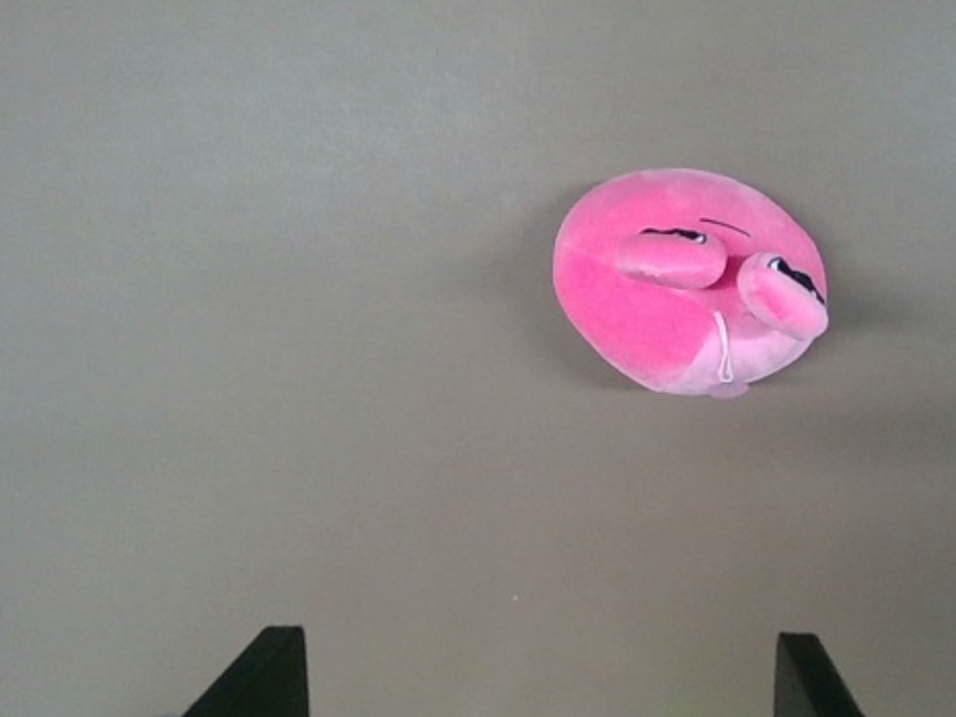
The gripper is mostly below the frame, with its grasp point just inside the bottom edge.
Query: lateral offset of the black eye at column 780, row 266 from the gripper fingers? Report lengths in metres. Return JSON. Count right as positive.
Result: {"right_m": 0.117}
Query: lateral offset of the pink toy at column 689, row 276 from the gripper fingers? Report lengths in metres. Return JSON. Use signs: + is right.
Result: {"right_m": 0.063}
Query: depth from camera for the pink toy at column 689, row 276
Report lengths in metres. Return JSON.
Result: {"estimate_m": 0.432}
Query: How much reach is still needed along the approach axis to get level with the black eye at column 780, row 266? Report lengths in metres. Return JSON.
Result: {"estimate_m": 0.301}
